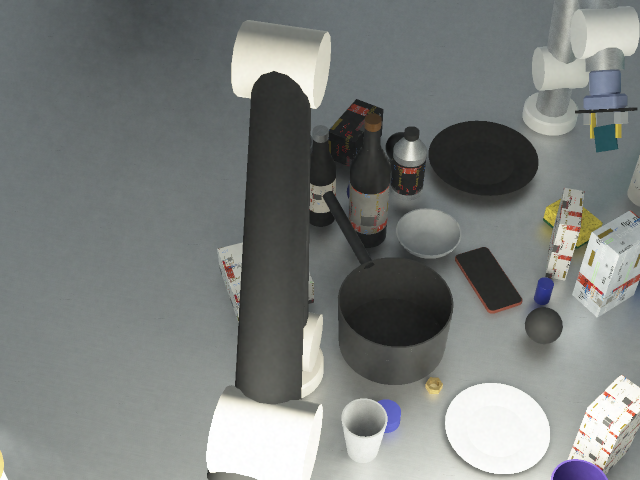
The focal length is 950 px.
the pot at column 390, row 313 camera distance (meters)	1.77
the tile at column 605, row 138 depth from viewpoint (meters)	1.80
the point at column 557, row 240 depth value (meters)	1.75
